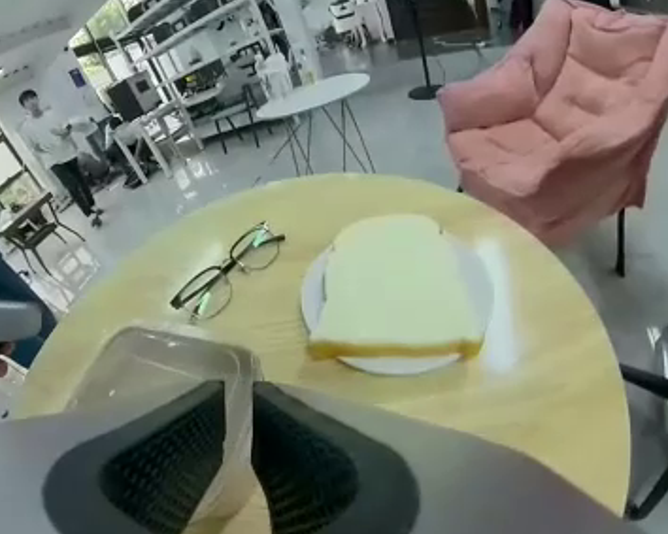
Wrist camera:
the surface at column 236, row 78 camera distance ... 8.2 ft
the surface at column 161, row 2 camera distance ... 6.5 ft
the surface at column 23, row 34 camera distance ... 5.5 ft
